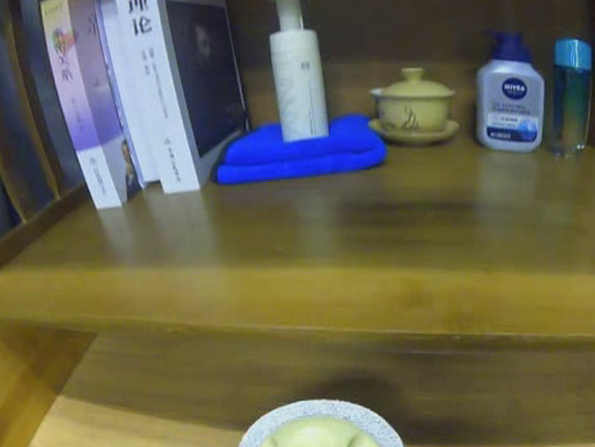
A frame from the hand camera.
| more distant of pixel <306, 41> / pixel <539, 323> | Pixel <306, 41> |
| farther target (pixel <566, 210>, pixel <291, 373>) | Pixel <291, 373> |
| Distance (pixel <14, 420>, pixel <539, 323>) | 13.7 in |
| which nearer pixel <14, 420> vs pixel <544, 147> | Pixel <14, 420> |
| measured distance pixel <544, 147> to pixel <291, 373> | 13.3 in |
| spatial distance pixel <566, 210> to pixel <329, 246> | 6.3 in |
